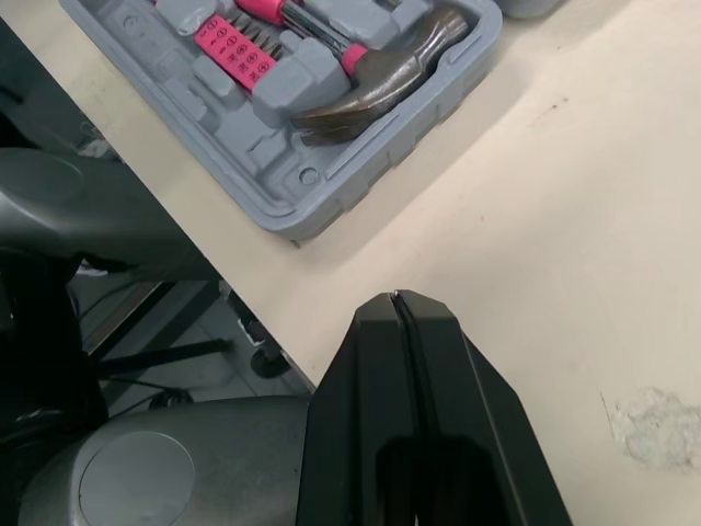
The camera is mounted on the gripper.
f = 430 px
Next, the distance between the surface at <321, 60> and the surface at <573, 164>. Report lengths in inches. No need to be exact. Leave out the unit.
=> 4
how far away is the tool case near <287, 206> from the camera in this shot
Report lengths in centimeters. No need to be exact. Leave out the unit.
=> 16
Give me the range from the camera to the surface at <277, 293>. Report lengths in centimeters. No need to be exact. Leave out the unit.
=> 17
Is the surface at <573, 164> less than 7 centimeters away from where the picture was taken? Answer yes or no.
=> No
